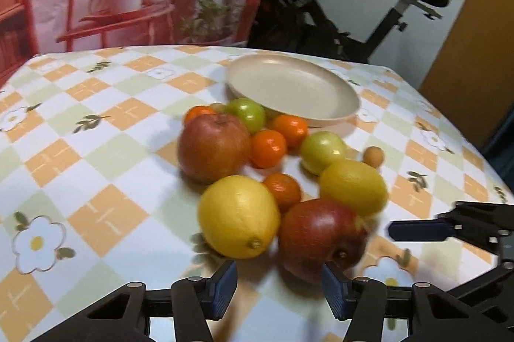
Query: Tell which is farther away: the exercise bike or the yellow fruit @ (237, 210).
Result: The exercise bike, it's more distant.
Query: What's the distance to the dark red apple @ (319, 231) from the camera position? Report lengths in m. Roughly is fine.
Result: Close to 0.17 m.
Query: I'd like to know the width of the yellow fruit @ (237, 210). Report lengths in m. Roughly is fine.
Result: roughly 0.05 m
